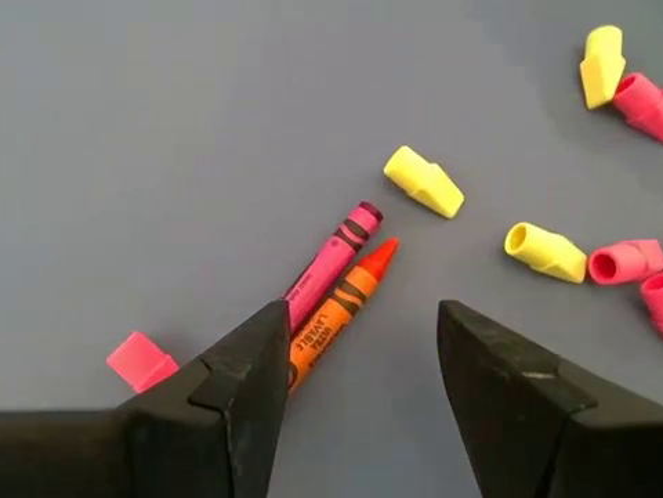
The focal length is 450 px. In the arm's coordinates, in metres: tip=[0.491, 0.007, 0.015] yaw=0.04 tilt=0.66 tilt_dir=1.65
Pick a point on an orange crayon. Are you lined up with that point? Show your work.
Orange crayon: at (358, 285)
Going straight down, the gripper lands at: (364, 332)
Error right in the image ≈ -0.002 m
Error up in the image ≈ 0.011 m
Image right, in the arm's axes = (cos(yaw), sin(yaw)) = (cos(0.04), sin(0.04)) = (0.999, 0.040)
Image up, in the arm's axes = (-sin(yaw), cos(yaw)) = (-0.040, 0.999)
Move = error right × image right + error up × image up = -0.002 × (0.999, 0.040) + 0.011 × (-0.040, 0.999) = (-0.002, 0.011) m
Target = tip + move = (0.491, 0.007) + (-0.002, 0.011) = (0.489, 0.018) m
Length of the move = √((-0.002)² + 0.011²) = 0.011 m
Lined up (within 0.02 m)? 0.011 < 0.02, so yes
